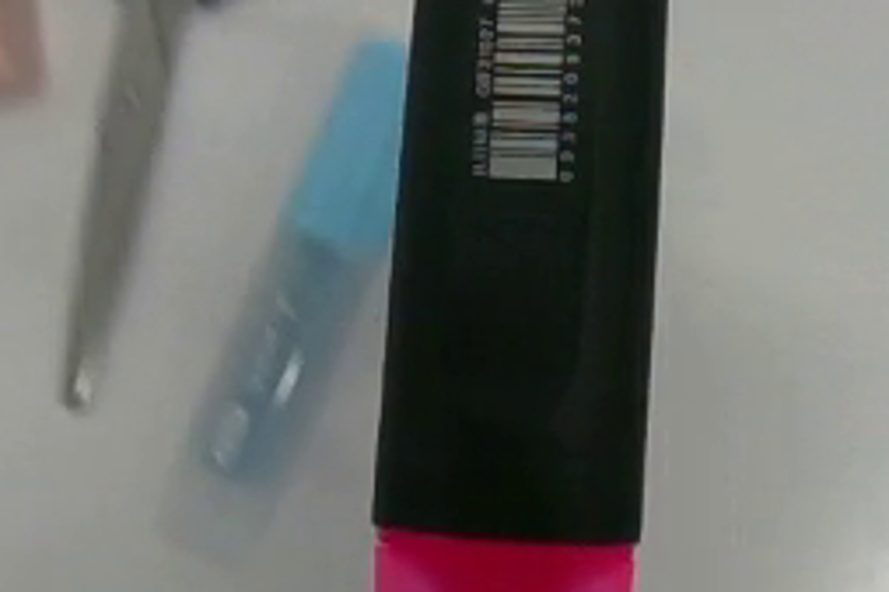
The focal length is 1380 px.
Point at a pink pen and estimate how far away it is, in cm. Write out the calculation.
Position in the image: (512, 439)
Endpoints: (389, 307), (648, 326)
Size in pixels = √((648 - 389)² + (326 - 307)²) = 260 px
Actual size ≈ 2.5 cm
Depth = focal length · actual size / size in pixels = 1380 · 2.5 / 260 = 13.3 cm
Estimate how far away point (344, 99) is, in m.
0.292
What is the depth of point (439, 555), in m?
0.131
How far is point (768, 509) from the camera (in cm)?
28.9
